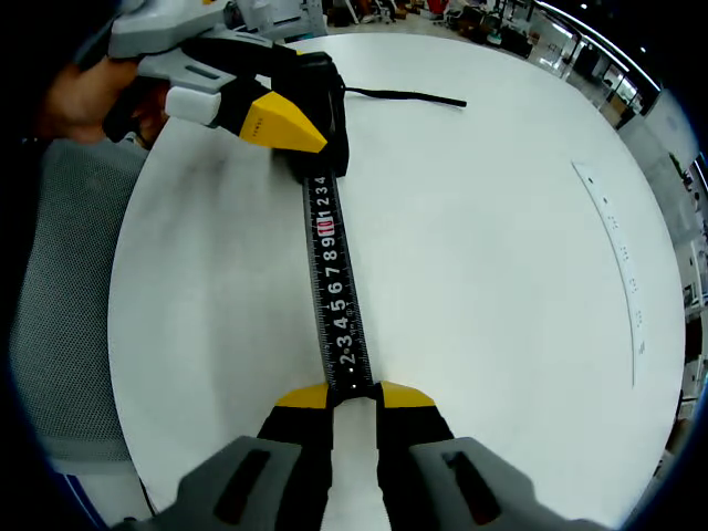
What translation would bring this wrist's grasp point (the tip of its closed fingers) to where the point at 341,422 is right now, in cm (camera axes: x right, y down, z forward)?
(-1.2, 2.7, -0.7)

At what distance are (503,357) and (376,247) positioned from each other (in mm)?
114

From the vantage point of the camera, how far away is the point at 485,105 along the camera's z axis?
0.20 m

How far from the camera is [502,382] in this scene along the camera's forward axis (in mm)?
119

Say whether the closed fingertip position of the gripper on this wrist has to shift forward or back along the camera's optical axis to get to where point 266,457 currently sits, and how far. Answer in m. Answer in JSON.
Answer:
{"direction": "back", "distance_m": 0.077}

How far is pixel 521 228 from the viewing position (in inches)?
5.93

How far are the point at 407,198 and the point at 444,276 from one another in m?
0.06

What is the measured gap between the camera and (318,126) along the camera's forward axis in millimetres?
118

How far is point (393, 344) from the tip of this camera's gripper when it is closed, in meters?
0.03

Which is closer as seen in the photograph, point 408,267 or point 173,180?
point 408,267

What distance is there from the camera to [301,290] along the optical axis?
14.4 centimetres

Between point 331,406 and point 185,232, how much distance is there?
7.16 inches

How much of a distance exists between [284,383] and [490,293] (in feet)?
0.47

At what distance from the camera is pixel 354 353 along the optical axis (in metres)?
0.11

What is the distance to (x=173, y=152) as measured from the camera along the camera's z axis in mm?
204

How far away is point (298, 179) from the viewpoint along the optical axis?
6.70 inches

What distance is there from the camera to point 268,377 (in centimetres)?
12.7

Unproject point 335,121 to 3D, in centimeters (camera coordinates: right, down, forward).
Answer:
(-1.2, -9.5, 12.4)

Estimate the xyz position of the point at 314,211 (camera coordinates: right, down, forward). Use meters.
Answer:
(-0.025, -0.037, 0.139)

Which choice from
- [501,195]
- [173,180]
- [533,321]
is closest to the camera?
[533,321]

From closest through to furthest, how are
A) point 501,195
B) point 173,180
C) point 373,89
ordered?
point 501,195
point 173,180
point 373,89

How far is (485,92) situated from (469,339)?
0.33 meters

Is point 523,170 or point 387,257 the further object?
point 523,170

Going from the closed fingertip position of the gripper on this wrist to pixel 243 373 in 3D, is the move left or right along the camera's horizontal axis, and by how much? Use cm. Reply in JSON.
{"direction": "left", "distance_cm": 7.5}

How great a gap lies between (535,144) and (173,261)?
39.9 cm

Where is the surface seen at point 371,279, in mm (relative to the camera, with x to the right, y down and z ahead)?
(10, 4, 144)
